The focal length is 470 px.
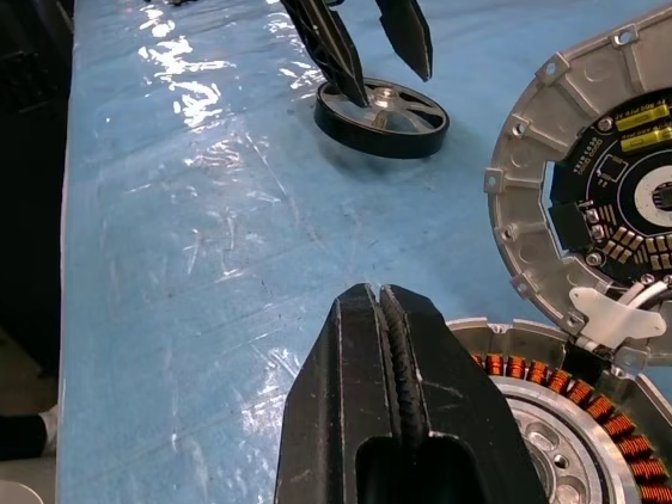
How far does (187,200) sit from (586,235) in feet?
0.757

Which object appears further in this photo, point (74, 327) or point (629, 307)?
point (74, 327)

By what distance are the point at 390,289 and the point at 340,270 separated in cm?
14.3

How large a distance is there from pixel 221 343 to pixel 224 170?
0.143 m

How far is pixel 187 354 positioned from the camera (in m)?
0.208

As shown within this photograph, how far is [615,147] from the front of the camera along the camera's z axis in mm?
128

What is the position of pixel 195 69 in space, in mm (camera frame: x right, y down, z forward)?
(-136, -176, 451)

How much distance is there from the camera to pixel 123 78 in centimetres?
46.1

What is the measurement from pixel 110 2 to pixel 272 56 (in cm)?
41.8

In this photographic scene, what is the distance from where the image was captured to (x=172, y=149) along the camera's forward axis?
34.3 centimetres

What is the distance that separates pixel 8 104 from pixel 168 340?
0.606m

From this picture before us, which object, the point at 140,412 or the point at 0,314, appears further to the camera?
the point at 0,314

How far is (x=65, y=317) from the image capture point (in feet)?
0.763

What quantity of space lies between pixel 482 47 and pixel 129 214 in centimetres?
33.4

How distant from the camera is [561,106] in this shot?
0.129 metres

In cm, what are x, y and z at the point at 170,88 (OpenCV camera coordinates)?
(-15.1, -14.9, 42.6)

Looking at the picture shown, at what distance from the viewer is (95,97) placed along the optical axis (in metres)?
0.434

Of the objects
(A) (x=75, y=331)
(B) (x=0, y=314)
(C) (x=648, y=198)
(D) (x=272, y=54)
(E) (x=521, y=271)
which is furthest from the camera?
(B) (x=0, y=314)

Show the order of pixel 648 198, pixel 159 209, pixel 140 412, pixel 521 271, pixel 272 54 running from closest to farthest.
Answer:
pixel 648 198 → pixel 521 271 → pixel 140 412 → pixel 159 209 → pixel 272 54

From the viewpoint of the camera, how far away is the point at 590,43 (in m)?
0.119

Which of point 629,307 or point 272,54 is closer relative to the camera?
point 629,307

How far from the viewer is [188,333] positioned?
216 mm

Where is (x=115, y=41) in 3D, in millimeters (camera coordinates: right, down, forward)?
(-265, -254, 555)
